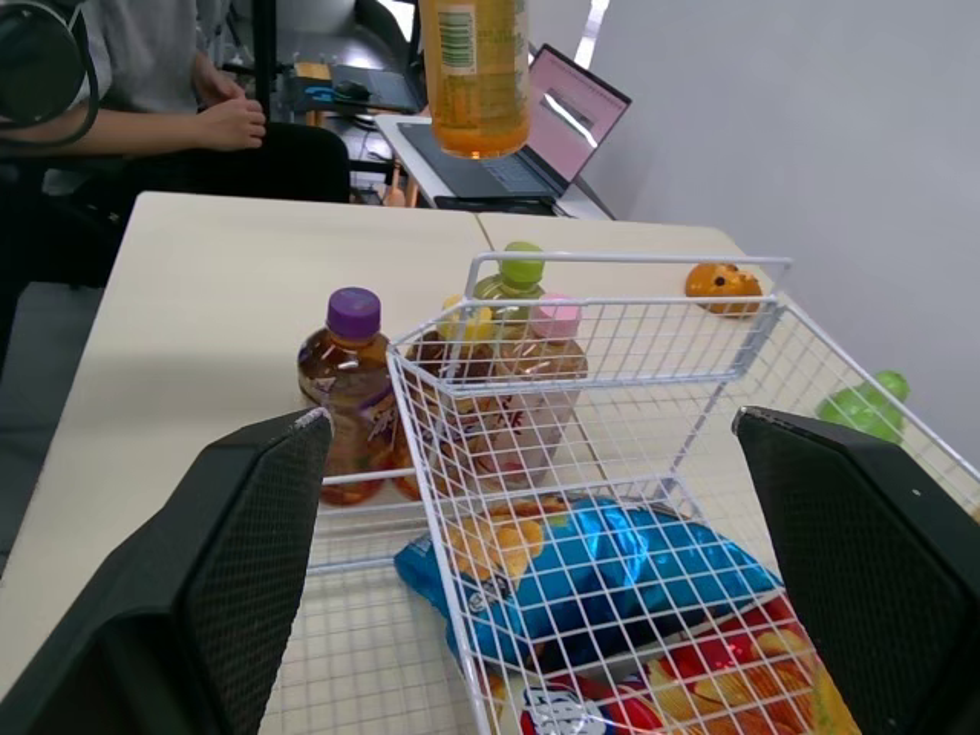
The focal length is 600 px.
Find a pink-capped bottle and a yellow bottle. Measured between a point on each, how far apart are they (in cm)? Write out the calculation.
Pink-capped bottle: at (539, 351), depth ≈ 35.8 cm
Yellow bottle: at (475, 37), depth ≈ 27.0 cm
Offset across the image ≈ 14.4 cm
Depth offset = 35.8 − 27.0 = 8.8 cm
Total distance = √(offset across the image² + depth offset²) = √(14.4² + 8.8²) = 16.9 cm
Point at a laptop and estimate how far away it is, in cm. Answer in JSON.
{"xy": [576, 107], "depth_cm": 108.8}
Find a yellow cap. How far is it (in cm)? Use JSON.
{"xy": [450, 329], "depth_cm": 28.4}
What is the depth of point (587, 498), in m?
0.310
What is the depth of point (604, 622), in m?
0.283
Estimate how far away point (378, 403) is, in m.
0.343
